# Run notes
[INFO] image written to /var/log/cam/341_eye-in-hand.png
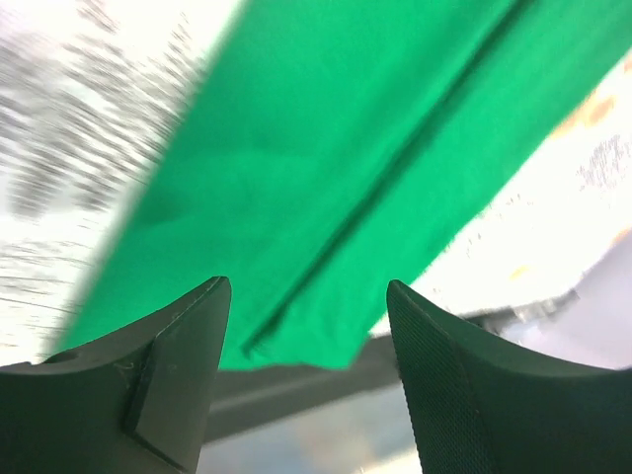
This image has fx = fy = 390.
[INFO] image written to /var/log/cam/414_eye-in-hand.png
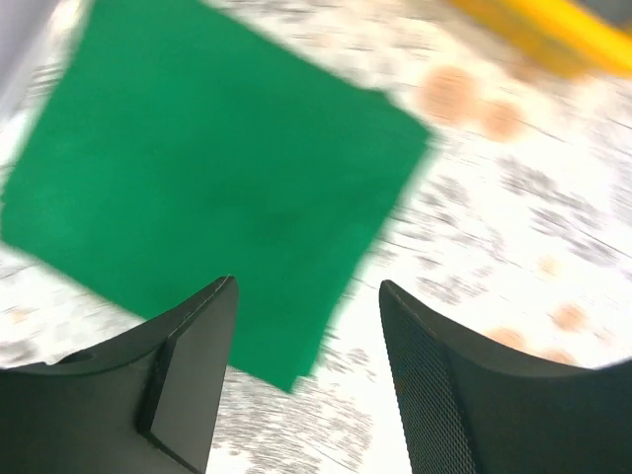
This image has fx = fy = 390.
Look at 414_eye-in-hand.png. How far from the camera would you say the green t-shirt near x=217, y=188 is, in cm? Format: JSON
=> {"result_cm": 25.3}
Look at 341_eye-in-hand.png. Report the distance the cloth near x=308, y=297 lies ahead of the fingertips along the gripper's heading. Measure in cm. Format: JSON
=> {"result_cm": 5.6}
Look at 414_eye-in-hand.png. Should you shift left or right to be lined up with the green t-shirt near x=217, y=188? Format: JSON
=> {"result": "left"}
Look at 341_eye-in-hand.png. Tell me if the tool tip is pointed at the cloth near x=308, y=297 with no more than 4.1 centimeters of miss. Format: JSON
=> {"result": false}
